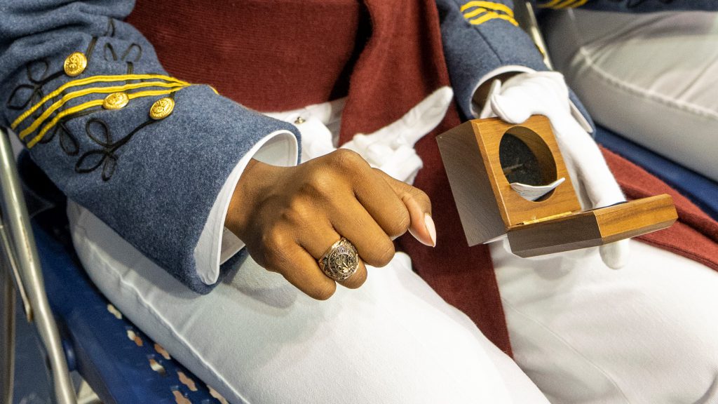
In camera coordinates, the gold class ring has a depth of 299 mm.
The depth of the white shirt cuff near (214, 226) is 328 mm.
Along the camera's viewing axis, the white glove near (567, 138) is 422 mm out.
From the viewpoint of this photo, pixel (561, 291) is 416 mm away.
